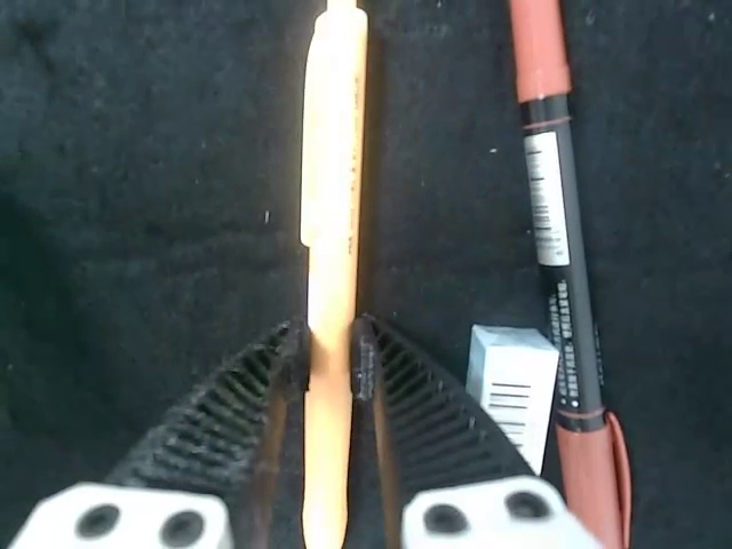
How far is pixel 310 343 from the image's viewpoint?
0.129 meters

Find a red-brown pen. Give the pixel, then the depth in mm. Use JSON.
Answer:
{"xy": [549, 172], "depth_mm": 125}

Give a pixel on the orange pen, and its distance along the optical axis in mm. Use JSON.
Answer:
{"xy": [333, 172], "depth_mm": 125}

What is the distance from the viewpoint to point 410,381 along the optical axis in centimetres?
10.9

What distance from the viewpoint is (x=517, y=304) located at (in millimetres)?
139

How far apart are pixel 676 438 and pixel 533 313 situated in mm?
56

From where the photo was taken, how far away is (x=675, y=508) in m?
0.150

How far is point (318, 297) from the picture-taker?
13.0cm

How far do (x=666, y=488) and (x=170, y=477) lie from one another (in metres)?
0.137

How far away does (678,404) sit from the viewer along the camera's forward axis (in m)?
0.144

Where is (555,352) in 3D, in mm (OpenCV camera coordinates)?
(44, 19, 127)

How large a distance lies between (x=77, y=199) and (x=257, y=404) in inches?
3.20

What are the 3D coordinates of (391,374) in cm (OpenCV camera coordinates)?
(0.3, 2.2, 11.2)

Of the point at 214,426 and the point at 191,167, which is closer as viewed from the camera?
the point at 214,426

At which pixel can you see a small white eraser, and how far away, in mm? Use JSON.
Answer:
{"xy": [511, 383], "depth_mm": 129}

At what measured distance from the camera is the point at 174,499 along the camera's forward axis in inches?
3.04

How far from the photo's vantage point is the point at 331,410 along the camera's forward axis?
13.4 centimetres

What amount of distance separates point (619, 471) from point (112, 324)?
14.7cm
